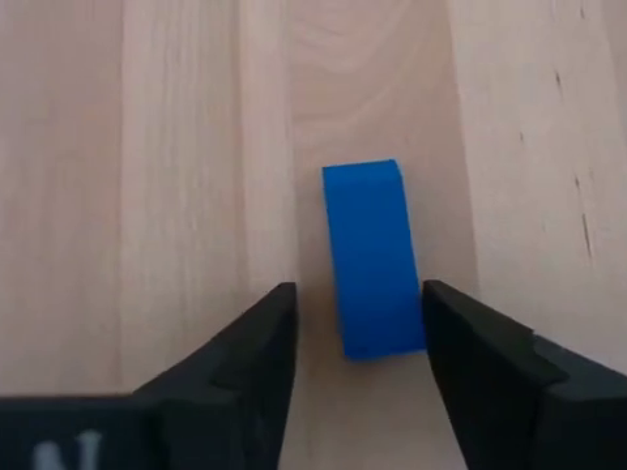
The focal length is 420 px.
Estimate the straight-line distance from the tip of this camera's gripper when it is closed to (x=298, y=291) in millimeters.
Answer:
23

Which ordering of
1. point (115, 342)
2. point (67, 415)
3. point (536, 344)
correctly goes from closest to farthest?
point (67, 415), point (536, 344), point (115, 342)

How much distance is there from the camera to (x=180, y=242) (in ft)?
0.311

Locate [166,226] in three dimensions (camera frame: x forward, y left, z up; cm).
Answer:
(9.5, 3.3, 0.2)

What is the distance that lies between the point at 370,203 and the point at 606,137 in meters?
0.059

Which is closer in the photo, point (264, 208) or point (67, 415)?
point (67, 415)

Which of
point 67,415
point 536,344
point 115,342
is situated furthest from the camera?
point 115,342

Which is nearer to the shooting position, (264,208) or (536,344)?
(536,344)

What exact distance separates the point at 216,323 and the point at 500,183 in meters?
0.071

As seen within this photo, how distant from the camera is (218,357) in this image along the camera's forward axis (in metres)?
0.068

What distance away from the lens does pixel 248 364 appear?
6.5 centimetres

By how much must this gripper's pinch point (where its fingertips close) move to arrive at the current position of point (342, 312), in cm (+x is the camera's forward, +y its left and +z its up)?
(-1.9, 0.7, 0.2)

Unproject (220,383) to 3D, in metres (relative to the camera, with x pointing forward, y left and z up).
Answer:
(0.060, 0.013, -0.021)

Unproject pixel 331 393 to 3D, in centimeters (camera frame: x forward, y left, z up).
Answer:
(9.2, -0.4, -3.4)

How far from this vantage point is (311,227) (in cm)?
9.5

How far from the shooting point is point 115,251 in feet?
0.310

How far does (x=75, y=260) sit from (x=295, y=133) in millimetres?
57

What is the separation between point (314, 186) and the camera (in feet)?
0.315

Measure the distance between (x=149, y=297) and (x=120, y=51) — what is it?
0.057 metres

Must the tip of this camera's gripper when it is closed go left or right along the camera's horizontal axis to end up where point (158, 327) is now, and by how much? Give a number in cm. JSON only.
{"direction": "left", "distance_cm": 4.7}

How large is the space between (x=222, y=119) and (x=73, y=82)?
3.6cm

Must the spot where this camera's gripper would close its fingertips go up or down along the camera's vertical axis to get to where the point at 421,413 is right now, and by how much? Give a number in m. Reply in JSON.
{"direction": "down", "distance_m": 0.020}

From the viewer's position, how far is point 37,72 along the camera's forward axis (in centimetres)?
9.9

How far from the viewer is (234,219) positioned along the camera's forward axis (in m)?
0.095

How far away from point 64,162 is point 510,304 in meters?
0.105

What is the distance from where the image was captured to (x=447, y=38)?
0.099 metres

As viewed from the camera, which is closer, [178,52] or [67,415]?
[67,415]
